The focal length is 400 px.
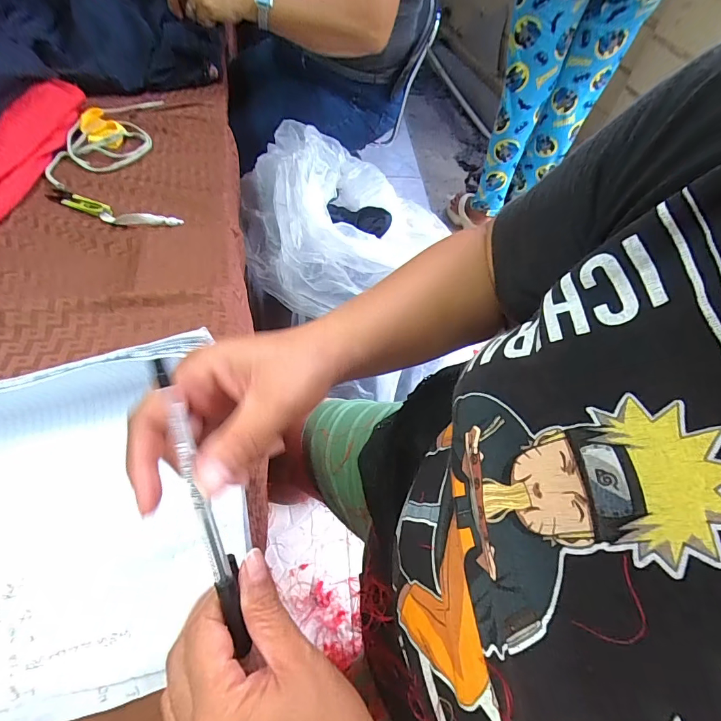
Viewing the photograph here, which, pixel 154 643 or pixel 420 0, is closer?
pixel 154 643

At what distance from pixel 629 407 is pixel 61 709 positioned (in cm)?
33.7

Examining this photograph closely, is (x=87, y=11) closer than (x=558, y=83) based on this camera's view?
Yes

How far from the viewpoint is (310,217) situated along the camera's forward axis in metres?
0.56

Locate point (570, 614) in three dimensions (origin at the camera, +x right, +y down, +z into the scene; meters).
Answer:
(0.076, 0.092, 0.146)

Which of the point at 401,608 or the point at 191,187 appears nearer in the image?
the point at 401,608

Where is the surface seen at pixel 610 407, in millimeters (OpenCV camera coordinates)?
(104, 19, 167)

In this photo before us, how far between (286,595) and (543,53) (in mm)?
1571

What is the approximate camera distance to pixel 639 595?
0.13 metres

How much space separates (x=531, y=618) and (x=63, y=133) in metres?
0.79

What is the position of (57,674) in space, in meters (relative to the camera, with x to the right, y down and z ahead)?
(-0.171, 0.177, 0.227)

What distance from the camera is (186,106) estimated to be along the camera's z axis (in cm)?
69.5

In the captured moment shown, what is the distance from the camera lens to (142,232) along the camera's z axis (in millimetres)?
473

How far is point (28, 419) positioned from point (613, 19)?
1.51 m

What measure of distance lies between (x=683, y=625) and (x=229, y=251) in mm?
487

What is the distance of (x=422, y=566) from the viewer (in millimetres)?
255

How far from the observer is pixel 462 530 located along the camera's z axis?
21.4cm

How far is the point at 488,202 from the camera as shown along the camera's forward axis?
150.7 centimetres

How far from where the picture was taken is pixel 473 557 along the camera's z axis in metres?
0.20

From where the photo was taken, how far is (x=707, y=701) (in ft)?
0.37

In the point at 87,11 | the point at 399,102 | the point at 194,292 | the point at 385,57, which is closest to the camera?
the point at 194,292

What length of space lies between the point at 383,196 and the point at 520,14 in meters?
0.78

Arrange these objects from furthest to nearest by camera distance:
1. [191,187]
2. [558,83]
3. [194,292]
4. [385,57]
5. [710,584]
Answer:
1. [558,83]
2. [385,57]
3. [191,187]
4. [194,292]
5. [710,584]
